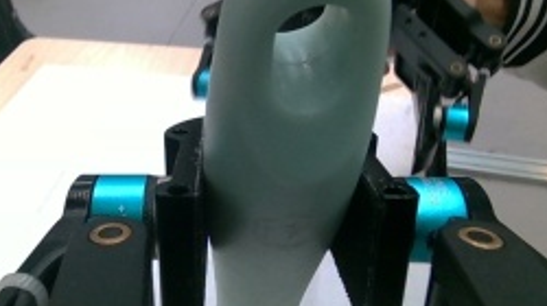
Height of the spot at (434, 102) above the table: 0.22m
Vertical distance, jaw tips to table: 0.27m
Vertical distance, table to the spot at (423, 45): 0.24m
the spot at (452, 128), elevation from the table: 0.22m
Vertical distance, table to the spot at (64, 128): 0.00m
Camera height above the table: 0.35m
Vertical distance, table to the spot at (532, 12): 0.22m
